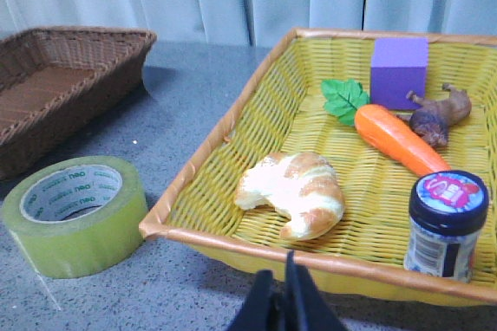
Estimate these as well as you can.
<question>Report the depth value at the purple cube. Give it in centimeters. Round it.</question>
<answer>48cm</answer>
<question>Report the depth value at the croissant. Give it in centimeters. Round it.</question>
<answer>35cm</answer>
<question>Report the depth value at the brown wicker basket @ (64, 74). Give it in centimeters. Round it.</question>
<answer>67cm</answer>
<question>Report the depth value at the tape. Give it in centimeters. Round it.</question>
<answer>41cm</answer>
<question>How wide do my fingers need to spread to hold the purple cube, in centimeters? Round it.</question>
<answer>6cm</answer>
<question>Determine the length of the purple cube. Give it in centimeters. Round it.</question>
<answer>8cm</answer>
